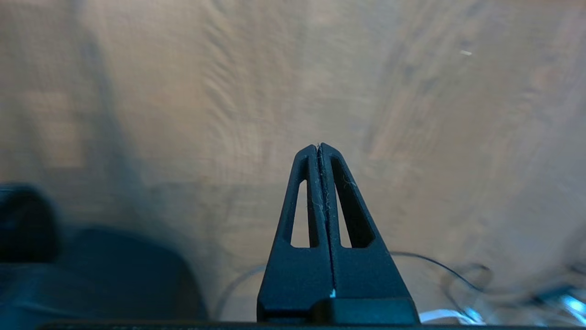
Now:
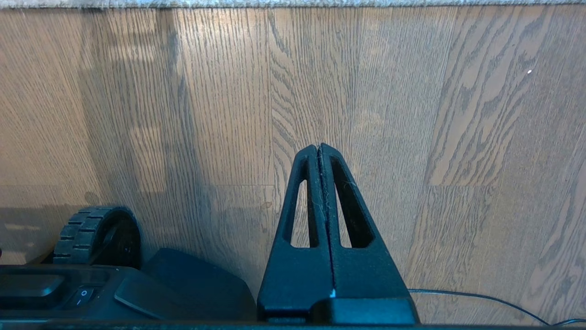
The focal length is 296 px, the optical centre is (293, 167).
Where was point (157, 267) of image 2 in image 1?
[80, 251]
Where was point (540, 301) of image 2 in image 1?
[452, 255]
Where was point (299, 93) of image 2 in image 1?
[238, 60]
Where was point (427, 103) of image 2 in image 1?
[372, 79]
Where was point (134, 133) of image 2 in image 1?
[35, 99]
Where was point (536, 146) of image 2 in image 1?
[465, 124]
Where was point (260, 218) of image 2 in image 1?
[197, 193]
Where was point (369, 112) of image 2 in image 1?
[314, 86]
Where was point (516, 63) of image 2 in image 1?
[457, 44]
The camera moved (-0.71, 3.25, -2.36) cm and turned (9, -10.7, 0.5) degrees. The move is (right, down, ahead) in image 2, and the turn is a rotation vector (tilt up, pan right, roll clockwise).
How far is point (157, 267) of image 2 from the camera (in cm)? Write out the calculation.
Same point in image 1: (80, 251)
Lens distortion: small
Without the rotation = (80, 251) rotated by (-9, 10.7, -0.5) degrees = (147, 293)
Disparity in y = 293 − 267 = 26 px
Pixels from centre = 293 − 167 = 126 px
Depth = (focal length × move down − pixels from centre × move ahead) / disparity = (296 × 3.25 − 126 × (-2.36)) / 26 = (962 − (-297.36)) / 26 = 1259.36 / 26 = 48.4 cm
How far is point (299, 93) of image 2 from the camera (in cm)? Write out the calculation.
Same point in image 1: (238, 60)
Lens distortion: small
Without the rotation = (238, 60) rotated by (-9, 10.7, -0.5) degrees = (294, 112)
Disparity in y = 112 − 93 = 19 px
Pixels from centre = 112 − 167 = -55 px
Depth = (focal length × move down − pixels from centre × move ahead) / disparity = (296 × 3.25 − (-55) × (-2.36)) / 19 = (962 − 129.8) / 19 = 832.2 / 19 = 43.8 cm
